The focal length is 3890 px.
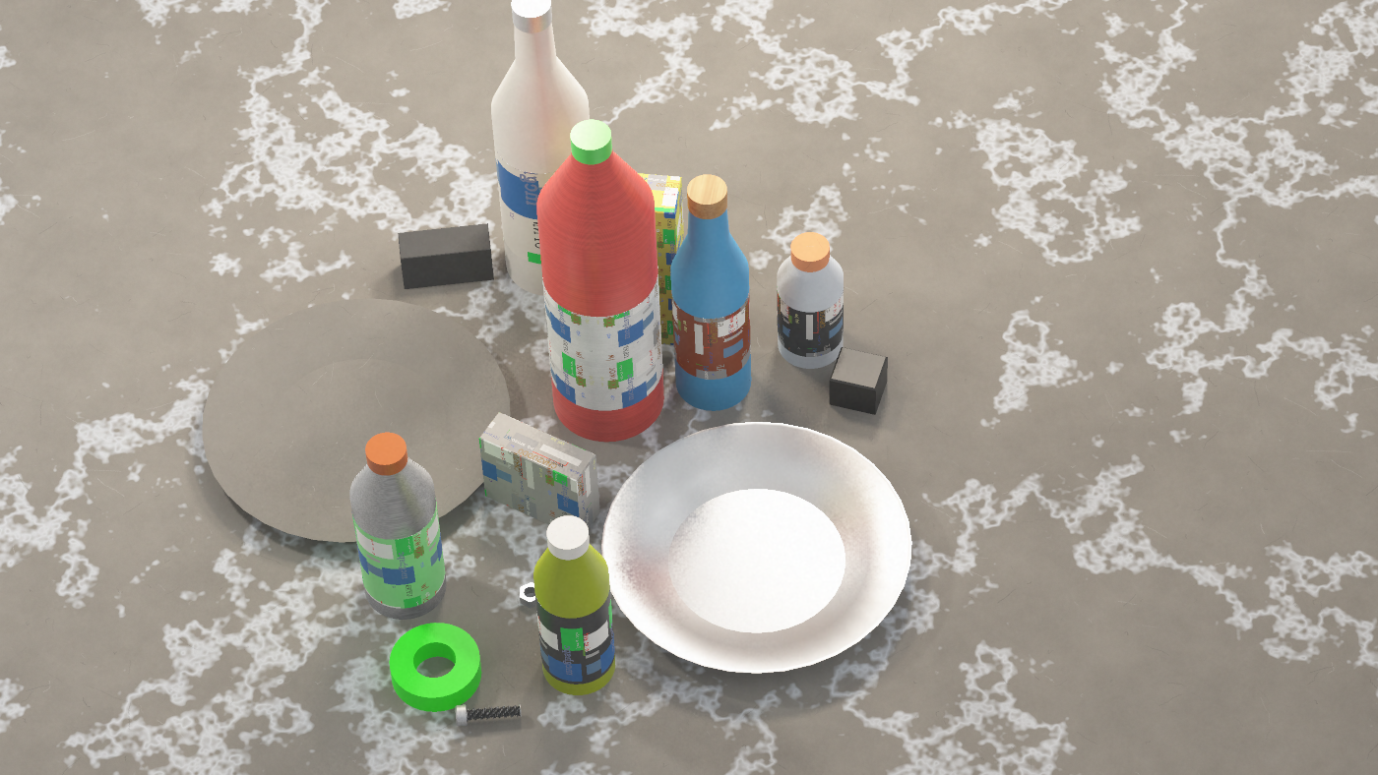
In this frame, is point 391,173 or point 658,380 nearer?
point 658,380

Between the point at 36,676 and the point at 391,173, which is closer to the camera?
the point at 36,676

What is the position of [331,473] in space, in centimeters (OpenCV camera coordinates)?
(-27.9, 6.7, 303.7)

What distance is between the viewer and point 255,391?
308.1 centimetres

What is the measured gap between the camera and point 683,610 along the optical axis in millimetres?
2945

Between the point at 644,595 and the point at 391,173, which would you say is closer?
the point at 644,595

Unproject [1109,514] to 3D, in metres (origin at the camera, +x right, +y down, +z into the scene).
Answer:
(0.324, 0.098, 2.998)

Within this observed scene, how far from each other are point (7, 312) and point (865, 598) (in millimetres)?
751

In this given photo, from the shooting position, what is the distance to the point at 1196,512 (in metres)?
2.997

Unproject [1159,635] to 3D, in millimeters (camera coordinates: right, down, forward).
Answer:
(354, 187, 2927)

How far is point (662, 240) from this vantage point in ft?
9.880

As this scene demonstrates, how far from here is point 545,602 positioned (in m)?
2.824

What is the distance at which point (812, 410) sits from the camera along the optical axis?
10.066 ft

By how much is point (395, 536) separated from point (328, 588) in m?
0.127

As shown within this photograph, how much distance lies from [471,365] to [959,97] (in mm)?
494

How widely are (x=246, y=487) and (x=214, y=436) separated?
2.25 inches

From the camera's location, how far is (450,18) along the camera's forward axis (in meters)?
3.343

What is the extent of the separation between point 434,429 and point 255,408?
144mm

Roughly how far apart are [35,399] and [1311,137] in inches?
42.04

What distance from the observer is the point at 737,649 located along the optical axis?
2914 millimetres

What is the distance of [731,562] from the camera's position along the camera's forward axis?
297.4cm
